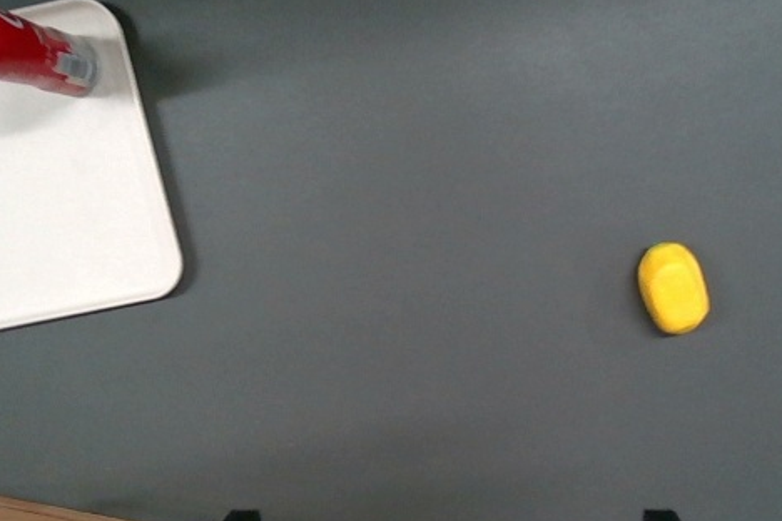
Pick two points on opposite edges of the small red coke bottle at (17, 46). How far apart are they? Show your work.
True size: about 4.7 cm
Edges: (9, 81), (24, 19)
Size in pixels = sqrt((24 - 9)^2 + (81 - 19)^2) = 64 px
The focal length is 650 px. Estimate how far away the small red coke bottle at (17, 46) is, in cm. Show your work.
Distance = focal length * true size / size in pixels = 650 * 4.7 / 64 = 47.7 cm
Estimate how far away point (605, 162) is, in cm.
56.9
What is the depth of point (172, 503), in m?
0.630
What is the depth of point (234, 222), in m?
0.583
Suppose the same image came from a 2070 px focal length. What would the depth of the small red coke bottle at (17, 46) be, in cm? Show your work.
Distance = focal length * true size / size in pixels = 2070 * 4.7 / 64 = 152.0 cm
